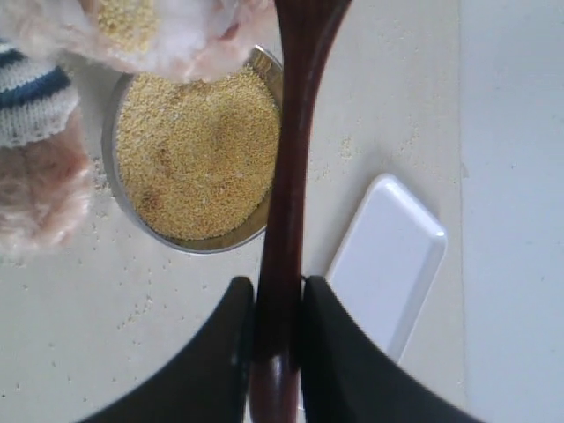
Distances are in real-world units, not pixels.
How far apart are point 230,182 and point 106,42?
0.563 ft

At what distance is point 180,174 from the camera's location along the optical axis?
28.1 cm

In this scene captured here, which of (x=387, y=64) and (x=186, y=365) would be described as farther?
(x=387, y=64)

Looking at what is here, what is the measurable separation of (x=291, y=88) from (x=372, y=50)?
356mm

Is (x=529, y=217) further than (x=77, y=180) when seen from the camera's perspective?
Yes

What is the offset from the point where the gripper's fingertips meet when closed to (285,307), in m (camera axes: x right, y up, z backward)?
(0.002, 0.005, 0.017)

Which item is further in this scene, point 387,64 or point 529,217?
point 529,217

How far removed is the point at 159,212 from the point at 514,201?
45.8cm

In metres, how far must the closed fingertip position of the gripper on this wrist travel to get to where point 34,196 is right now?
0.100

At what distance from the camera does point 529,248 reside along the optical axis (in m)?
0.550

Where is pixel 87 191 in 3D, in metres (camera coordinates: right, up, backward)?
(-0.077, 0.001, -0.176)

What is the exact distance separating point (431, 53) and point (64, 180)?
0.448 metres

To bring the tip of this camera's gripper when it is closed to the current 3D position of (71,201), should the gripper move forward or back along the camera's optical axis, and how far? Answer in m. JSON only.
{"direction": "forward", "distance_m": 0.048}

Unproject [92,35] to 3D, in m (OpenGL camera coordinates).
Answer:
(-0.060, 0.050, -0.140)

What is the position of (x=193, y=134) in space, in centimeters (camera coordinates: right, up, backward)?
(-5.6, 3.8, -28.3)

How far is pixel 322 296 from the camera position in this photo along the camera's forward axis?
103 mm

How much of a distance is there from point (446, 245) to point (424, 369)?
0.185 metres

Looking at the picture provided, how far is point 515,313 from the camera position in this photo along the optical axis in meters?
0.596

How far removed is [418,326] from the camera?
1.927 feet

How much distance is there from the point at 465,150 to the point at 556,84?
135mm

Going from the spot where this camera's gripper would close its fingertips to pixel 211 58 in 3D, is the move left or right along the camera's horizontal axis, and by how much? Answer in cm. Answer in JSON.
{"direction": "left", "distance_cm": 2.6}

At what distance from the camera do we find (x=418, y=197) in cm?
53.3

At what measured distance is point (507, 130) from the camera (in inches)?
20.54

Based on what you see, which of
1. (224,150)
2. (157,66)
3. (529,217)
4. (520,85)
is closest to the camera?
(157,66)

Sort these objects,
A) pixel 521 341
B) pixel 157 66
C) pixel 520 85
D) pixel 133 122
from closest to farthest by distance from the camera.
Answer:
pixel 157 66 < pixel 133 122 < pixel 520 85 < pixel 521 341

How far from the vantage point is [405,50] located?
47.0 centimetres

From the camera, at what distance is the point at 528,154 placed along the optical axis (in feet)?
1.678
